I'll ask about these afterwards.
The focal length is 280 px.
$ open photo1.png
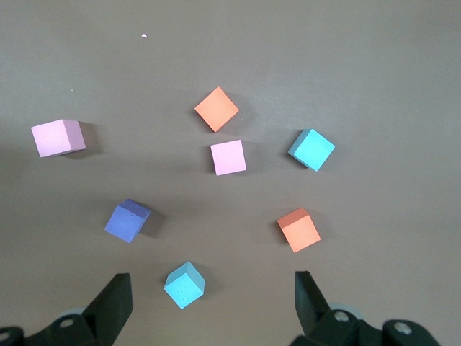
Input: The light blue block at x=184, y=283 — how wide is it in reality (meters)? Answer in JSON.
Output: {"result_m": 0.079}
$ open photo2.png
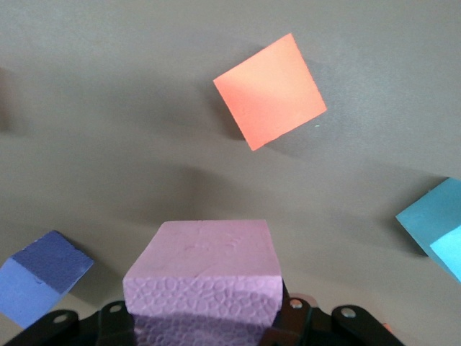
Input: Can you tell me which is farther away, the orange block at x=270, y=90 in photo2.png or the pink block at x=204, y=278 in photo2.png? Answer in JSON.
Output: {"result": "orange block"}
